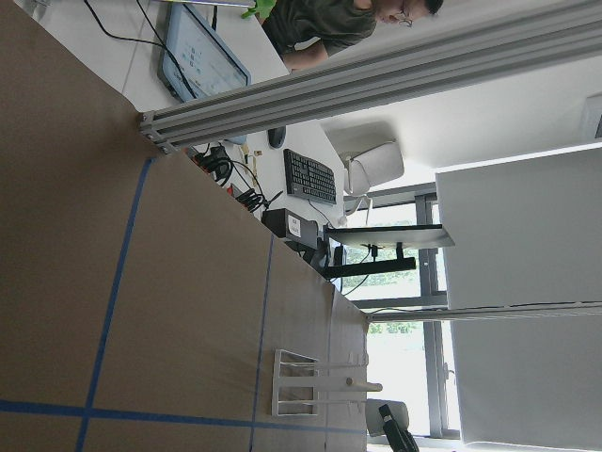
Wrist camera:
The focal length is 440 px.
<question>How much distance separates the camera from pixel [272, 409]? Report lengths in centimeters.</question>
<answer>roughly 89.4 cm</answer>
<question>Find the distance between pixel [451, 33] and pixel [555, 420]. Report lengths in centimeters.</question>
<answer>roughly 243.6 cm</answer>
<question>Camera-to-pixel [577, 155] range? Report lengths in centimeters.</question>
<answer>roughly 263.7 cm</answer>
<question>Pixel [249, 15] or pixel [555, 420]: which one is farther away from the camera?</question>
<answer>pixel [555, 420]</answer>
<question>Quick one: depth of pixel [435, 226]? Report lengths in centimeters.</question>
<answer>roughly 111.3 cm</answer>
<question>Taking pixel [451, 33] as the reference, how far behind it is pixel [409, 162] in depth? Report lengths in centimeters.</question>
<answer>roughly 242.6 cm</answer>
